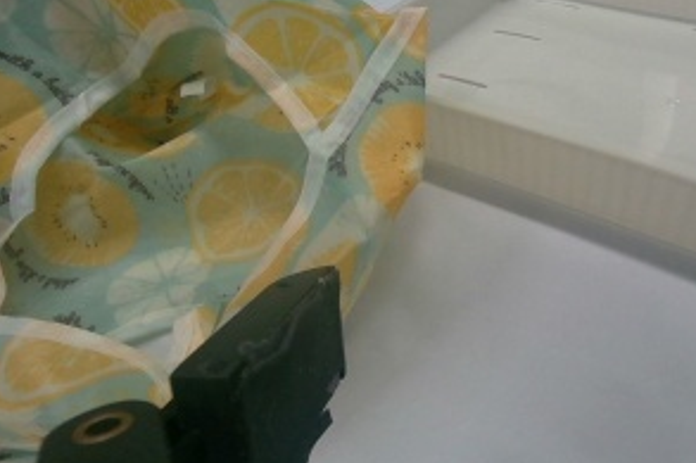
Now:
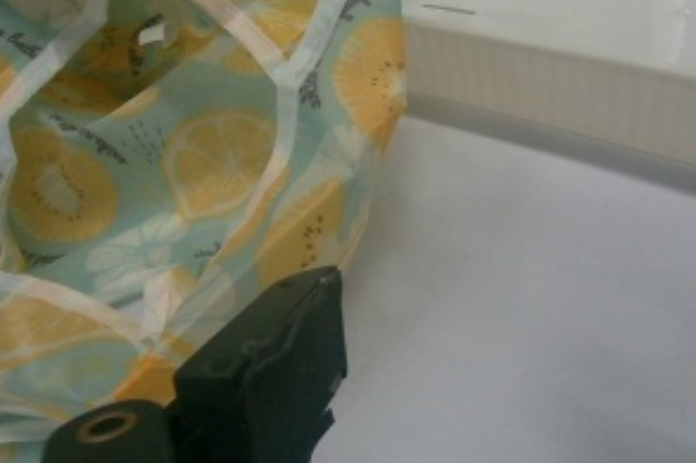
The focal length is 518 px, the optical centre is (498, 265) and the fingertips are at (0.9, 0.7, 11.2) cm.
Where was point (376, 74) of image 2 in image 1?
[397, 151]
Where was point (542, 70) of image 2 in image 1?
[545, 152]
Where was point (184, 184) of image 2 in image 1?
[204, 223]
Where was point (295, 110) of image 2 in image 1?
[322, 174]
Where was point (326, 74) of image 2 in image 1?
[354, 148]
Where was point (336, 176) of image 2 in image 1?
[351, 239]
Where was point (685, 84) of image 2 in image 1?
[671, 179]
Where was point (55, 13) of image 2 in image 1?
[94, 64]
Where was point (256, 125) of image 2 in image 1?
[279, 176]
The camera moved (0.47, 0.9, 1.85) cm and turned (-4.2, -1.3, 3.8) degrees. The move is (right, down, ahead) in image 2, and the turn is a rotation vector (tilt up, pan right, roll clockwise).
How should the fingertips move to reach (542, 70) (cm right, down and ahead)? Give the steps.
Match in image 1: (545, 152)
Lens distortion: small
With the camera's turn undone = (545, 152) rotated by (4.2, 1.3, -3.8) degrees = (549, 108)
Disparity in y = 108 - 70 = 38 px
Pixels from centre = 108 - 265 = -157 px
Depth = (focal length × move down - pixels from centre × move ahead) / disparity = (518 × 0.9 - (-157) × 1.85) / 38 = (466.2 - (-290.45)) / 38 = 756.65 / 38 = 19.9 cm
Right of the camera = (x - centre x) × depth / focal length = (542 - 498) × 19.9 / 518 = 1.7 cm
Down from the camera = (y - centre y) × depth / focal length = (70 - 265) × 19.9 / 518 = -7.5 cm
From the fingertips = (right, down, depth) - fingertips = (1.7, -7.5, 19.9) - (0.9, 0.7, 11.2) = (0.8, -8.2, 8.7) cm
Between the fingers? no
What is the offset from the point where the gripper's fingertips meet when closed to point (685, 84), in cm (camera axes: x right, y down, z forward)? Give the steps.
Match in image 1: (671, 179)
Lens distortion: small
With the camera's turn undone = (671, 179) rotated by (4.2, 1.3, -3.8) degrees = (680, 127)
Disparity in y = 127 - 84 = 43 px
Pixels from centre = 127 - 265 = -138 px
Depth = (focal length × move down - pixels from centre × move ahead) / disparity = (518 × 0.9 - (-138) × 1.85) / 43 = (466.2 - (-255.3)) / 43 = 721.5 / 43 = 16.8 cm
Right of the camera = (x - centre x) × depth / focal length = (685 - 498) × 16.8 / 518 = 6.1 cm
Down from the camera = (y - centre y) × depth / focal length = (84 - 265) × 16.8 / 518 = -5.9 cm
From the fingertips = (right, down, depth) - fingertips = (6.1, -5.9, 16.8) - (0.9, 0.7, 11.2) = (5.2, -6.6, 5.6) cm
Between the fingers? no
